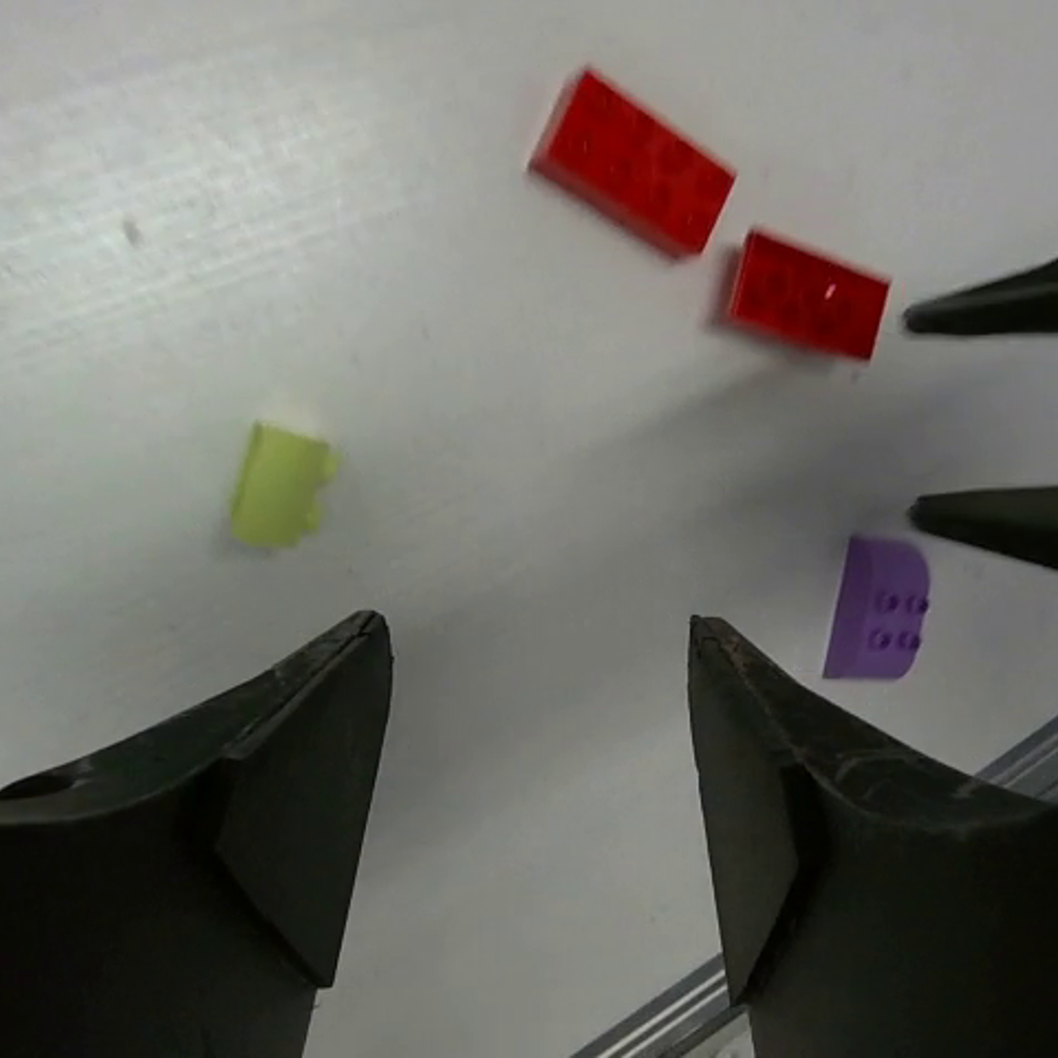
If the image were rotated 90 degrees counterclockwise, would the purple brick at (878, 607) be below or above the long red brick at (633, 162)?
above
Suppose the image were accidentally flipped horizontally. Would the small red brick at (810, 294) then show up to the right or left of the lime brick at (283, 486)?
left
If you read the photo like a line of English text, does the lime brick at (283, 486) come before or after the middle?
before
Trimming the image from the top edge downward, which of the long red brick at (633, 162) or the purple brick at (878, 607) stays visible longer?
the purple brick
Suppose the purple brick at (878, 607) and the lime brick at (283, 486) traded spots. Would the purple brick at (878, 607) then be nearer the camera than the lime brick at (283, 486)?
yes
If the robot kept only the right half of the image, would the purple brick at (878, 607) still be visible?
yes
